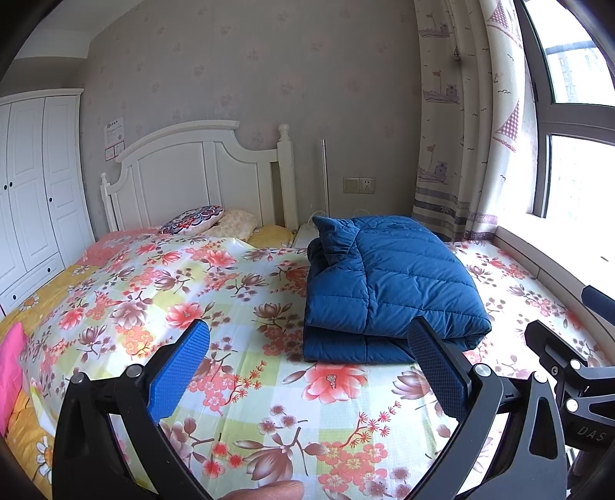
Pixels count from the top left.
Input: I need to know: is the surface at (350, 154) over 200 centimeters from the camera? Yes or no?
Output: No
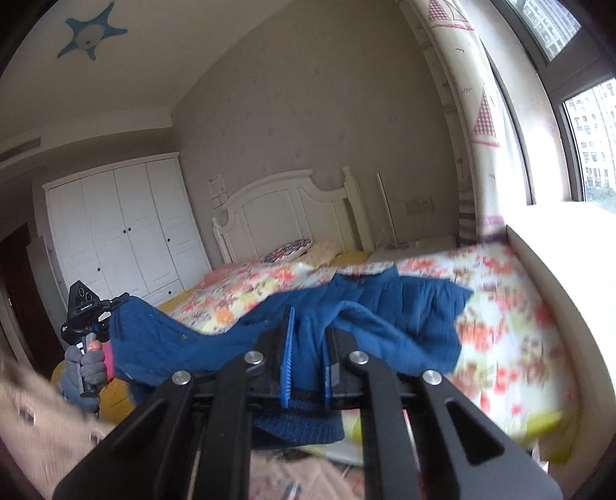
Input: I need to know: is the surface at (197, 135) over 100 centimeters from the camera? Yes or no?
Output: Yes
